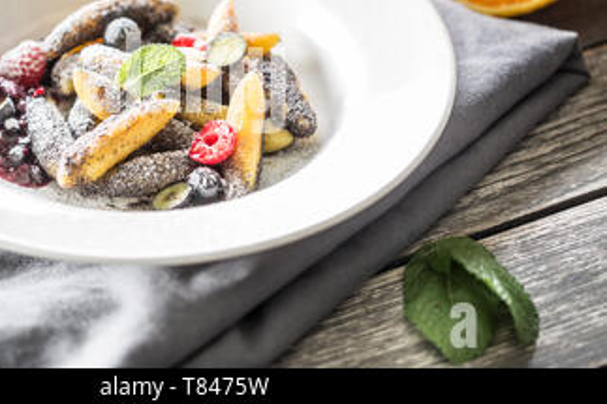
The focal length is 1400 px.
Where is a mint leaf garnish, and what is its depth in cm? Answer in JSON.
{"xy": [465, 297], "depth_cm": 52.0}
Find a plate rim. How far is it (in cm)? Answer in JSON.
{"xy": [96, 258], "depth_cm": 50.1}
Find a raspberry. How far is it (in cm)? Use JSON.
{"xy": [23, 64], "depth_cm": 60.8}
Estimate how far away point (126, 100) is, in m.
0.575
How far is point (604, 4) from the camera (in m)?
0.674
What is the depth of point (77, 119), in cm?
58.4
